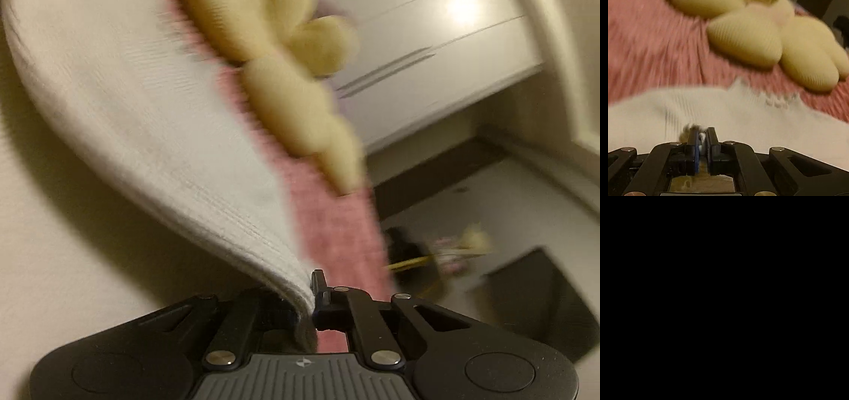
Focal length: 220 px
**Please tell me the depth of the white knit garment at <610, 138> as seen from the camera. In cm, please. No need to be exact.**
About 17 cm.

**Which is nearest the camera out of point <787, 39> and point <666, 39>?**
Point <666, 39>.

**Tell me which of point <795, 133> and point <748, 173> is more distant from the lens.**
Point <795, 133> is deeper.

**i need the depth for point <681, 113>
In cm, please. No need to be exact.**
Depth: 24 cm.

**What distance is point <709, 41> from the camera at? In cm, please. No need to be exact.**
Depth: 39 cm.

**Measure the straight-line distance from the white knit garment at <610, 138> to point <709, 41>. In cm, please. No need to be exact.**
Around 27 cm, point to point.

**Point <727, 36> is how far from the camera? In cm, please. No need to be exact.**
It's about 36 cm away.

